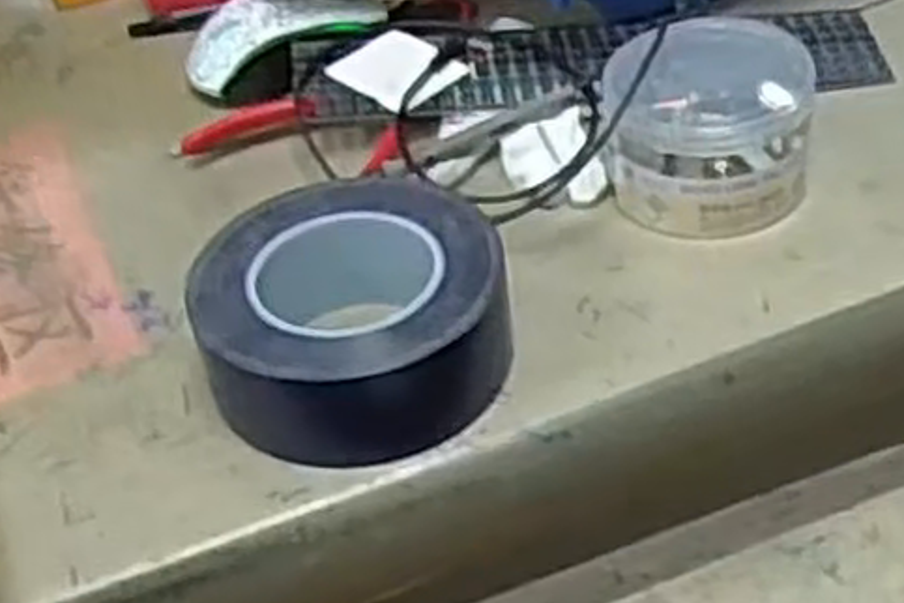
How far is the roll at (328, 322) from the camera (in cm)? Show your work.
Endpoints: (186, 316), (511, 316)
True span: about 14.1 cm
Span in the image = 511 - 186 = 325 px
Focal length: about 1410 px
Distance = focal length * true span / span in the image = 1410 * 14.1 / 325 = 61.2 cm
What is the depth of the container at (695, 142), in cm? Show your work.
Endpoints: (708, 16), (708, 240)
True span: about 10.7 cm
Span in the image = 240 - 16 = 224 px
Distance = focal length * true span / span in the image = 1410 * 10.7 / 224 = 67.4 cm
